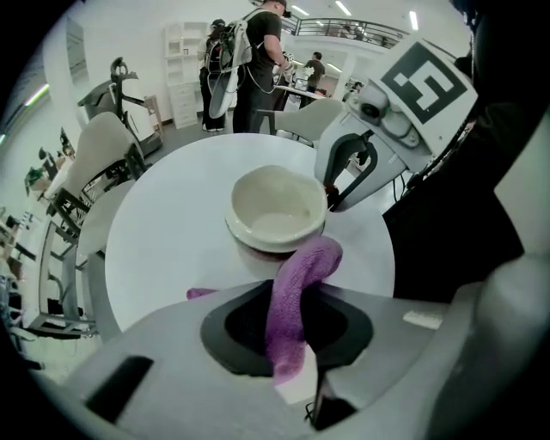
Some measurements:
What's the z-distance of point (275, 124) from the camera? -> 75.9 centimeters
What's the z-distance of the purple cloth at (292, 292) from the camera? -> 7.6 centimeters
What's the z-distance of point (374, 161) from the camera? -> 11.3 centimeters
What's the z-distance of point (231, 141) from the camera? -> 29.4 centimeters
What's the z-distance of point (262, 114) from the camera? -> 69.6 centimeters
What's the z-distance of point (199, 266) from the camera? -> 13.7 centimeters
